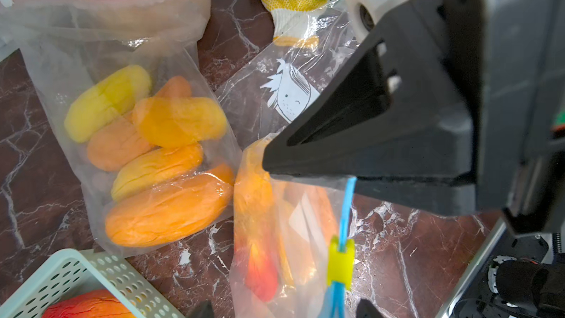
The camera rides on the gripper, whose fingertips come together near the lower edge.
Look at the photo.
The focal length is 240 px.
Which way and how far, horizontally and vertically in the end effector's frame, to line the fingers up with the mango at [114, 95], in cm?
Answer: Left 22 cm and up 4 cm
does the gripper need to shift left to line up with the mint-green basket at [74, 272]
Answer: Yes
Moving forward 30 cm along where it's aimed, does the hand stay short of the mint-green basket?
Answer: No
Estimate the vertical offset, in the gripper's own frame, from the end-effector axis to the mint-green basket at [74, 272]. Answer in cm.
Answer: Down 13 cm
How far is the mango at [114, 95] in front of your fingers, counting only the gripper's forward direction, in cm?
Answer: About 25 cm
